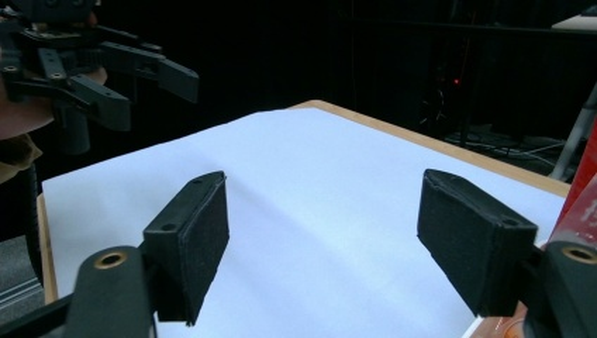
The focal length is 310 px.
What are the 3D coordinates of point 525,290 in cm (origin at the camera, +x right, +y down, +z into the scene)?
(4.8, 2.6, 6.4)

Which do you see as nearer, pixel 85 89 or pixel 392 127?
pixel 85 89

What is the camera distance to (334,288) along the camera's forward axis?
0.281 meters

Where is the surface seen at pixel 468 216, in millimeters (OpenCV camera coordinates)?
(41, 11, 73)

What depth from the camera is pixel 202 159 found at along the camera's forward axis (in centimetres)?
50.2

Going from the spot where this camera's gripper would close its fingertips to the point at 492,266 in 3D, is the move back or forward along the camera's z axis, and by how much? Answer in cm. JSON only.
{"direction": "back", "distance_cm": 4.6}

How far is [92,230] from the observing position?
36.9 centimetres

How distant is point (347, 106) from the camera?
168.5 cm

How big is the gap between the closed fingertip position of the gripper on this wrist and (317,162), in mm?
364

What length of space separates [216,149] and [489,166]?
43.6 cm

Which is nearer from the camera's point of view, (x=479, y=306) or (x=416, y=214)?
(x=479, y=306)

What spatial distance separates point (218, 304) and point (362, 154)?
12.39 inches

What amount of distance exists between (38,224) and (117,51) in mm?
289

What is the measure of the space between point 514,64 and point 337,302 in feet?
6.666

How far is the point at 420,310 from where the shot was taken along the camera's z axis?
0.843 ft

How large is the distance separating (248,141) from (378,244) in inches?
12.33

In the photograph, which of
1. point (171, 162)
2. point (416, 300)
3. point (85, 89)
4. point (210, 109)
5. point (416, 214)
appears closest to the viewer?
point (85, 89)

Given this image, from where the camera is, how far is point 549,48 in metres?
1.610

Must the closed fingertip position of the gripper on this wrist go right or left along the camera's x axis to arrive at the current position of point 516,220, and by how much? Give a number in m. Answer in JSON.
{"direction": "right", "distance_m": 0.038}

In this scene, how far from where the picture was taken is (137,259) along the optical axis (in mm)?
62

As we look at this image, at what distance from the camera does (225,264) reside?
31.2cm

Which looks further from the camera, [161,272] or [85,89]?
[85,89]

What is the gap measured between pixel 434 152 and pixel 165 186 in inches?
16.25

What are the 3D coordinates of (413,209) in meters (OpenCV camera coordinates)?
(0.140, 0.049, 0.371)

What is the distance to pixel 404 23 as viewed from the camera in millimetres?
1169

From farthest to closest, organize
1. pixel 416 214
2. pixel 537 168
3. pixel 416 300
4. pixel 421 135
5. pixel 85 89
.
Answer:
pixel 537 168
pixel 421 135
pixel 416 214
pixel 416 300
pixel 85 89

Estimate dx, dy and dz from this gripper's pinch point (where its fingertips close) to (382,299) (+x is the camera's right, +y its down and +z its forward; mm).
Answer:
(65, 108, 156)
